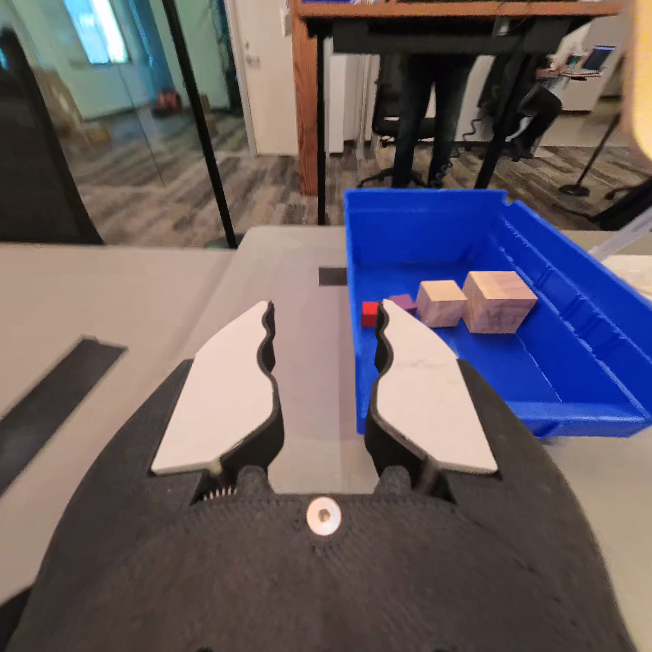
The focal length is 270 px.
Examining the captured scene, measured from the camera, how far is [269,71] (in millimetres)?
3012

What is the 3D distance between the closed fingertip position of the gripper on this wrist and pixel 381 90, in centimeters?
270.2

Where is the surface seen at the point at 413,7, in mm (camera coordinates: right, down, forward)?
(322, -1168, 1004)

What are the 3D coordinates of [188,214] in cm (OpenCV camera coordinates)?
(-114.3, -93.3, 228.2)

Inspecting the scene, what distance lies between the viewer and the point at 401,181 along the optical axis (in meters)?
2.28

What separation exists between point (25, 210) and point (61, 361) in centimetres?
59.6

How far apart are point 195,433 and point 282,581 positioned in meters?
0.04

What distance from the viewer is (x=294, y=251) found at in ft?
1.48

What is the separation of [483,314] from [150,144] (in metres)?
5.17

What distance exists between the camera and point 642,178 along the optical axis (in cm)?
291.6

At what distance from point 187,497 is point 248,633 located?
0.03 meters

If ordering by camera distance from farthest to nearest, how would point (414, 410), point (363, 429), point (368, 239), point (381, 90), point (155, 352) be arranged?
point (381, 90) > point (368, 239) > point (155, 352) > point (363, 429) > point (414, 410)

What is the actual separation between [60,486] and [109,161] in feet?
14.92

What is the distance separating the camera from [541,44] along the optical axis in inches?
43.09

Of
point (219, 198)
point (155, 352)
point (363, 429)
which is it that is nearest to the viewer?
point (363, 429)

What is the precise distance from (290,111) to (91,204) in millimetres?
2357

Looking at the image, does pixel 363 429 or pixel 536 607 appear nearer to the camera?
pixel 536 607

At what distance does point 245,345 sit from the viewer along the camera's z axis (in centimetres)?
9.6

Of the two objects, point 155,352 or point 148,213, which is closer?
point 155,352

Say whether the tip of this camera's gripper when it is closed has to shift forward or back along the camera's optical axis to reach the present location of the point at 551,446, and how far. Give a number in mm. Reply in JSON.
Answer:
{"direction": "forward", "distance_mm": 82}

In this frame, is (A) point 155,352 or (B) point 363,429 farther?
(A) point 155,352

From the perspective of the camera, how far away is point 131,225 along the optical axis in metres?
2.13

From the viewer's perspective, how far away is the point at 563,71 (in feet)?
9.56

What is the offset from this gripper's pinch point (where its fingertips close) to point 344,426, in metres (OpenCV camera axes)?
(0.016, 0.099, 0.097)

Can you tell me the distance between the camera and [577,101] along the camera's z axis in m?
3.72

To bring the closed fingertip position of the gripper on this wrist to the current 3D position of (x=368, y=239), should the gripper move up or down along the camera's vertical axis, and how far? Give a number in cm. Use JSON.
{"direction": "up", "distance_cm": 11.5}

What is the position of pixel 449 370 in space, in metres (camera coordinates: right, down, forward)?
(0.039, 0.014, 0.086)
